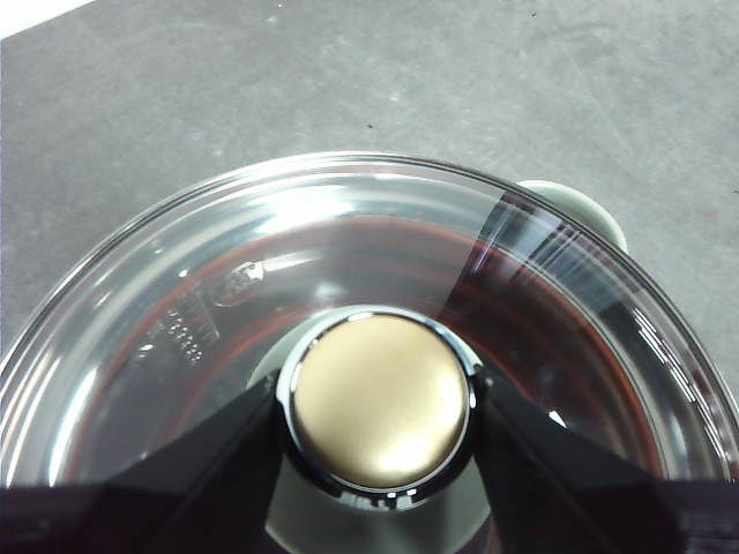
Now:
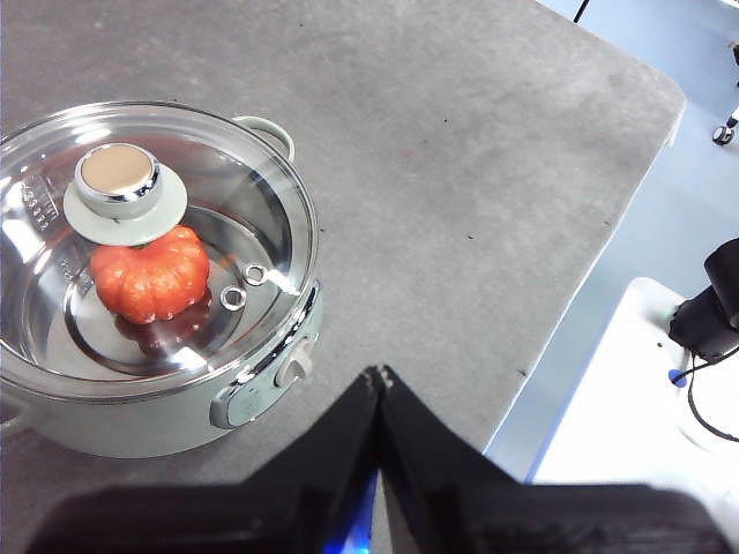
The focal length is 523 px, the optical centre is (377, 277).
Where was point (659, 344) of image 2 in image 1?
out of view
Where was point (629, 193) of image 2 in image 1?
out of view
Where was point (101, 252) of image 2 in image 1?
hidden
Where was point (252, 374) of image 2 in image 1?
out of view
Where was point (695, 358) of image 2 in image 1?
out of view
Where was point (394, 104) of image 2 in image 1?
[680, 131]
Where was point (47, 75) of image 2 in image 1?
[209, 89]
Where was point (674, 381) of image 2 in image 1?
out of view
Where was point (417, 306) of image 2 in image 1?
out of view
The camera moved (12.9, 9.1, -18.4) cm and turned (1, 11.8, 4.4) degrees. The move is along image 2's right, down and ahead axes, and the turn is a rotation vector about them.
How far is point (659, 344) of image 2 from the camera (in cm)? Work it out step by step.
Same point in image 1: out of view, so can't triangulate
Depth ≈ 53.5 cm
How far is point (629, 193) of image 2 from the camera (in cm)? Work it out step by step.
Same point in image 1: out of view, so can't triangulate
Depth ≈ 66.6 cm
